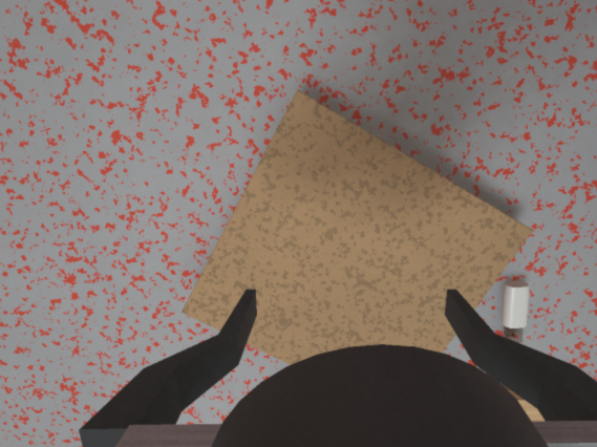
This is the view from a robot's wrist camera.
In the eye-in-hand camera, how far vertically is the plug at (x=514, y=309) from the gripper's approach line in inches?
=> Down 2.6 inches.
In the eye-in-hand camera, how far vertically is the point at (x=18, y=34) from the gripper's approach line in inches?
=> Up 5.1 inches.
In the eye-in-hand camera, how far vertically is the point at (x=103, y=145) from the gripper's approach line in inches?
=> Up 2.2 inches.
